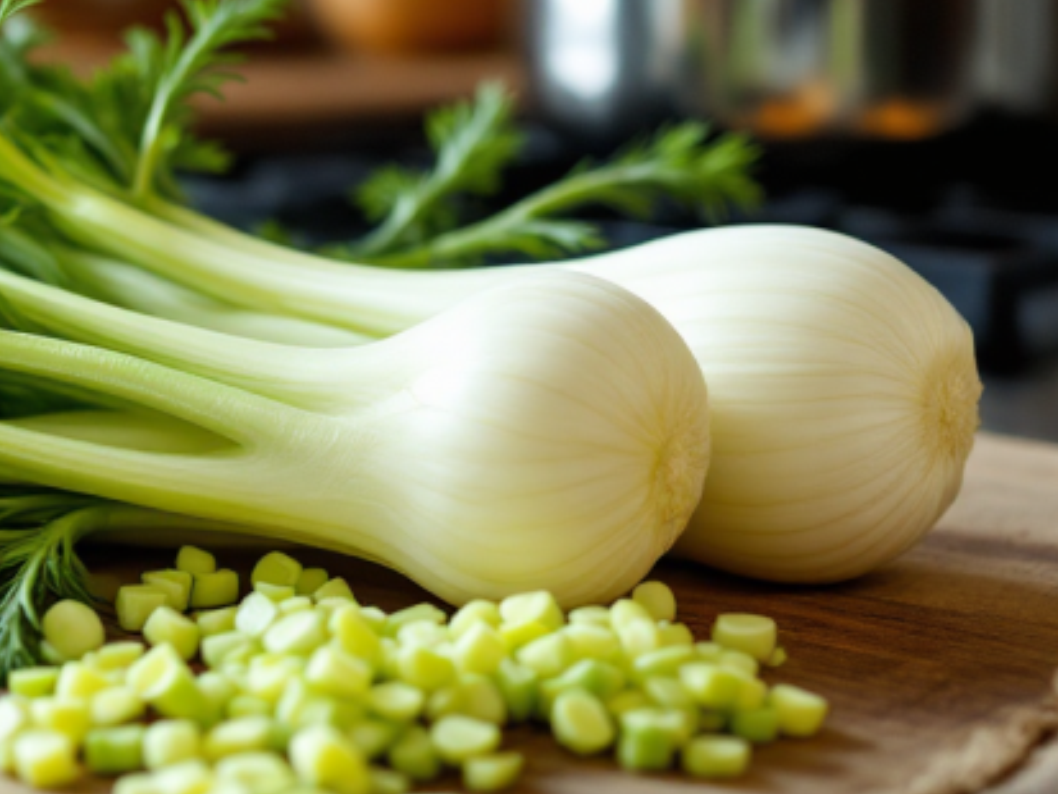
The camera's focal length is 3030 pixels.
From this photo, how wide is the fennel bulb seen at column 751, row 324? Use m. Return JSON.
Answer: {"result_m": 0.078}
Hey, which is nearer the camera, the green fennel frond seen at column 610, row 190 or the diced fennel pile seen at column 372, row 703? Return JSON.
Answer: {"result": "diced fennel pile"}
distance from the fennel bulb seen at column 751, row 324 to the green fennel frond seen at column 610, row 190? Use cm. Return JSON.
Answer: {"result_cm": 13.2}
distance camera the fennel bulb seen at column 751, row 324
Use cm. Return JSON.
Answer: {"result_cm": 74.9}
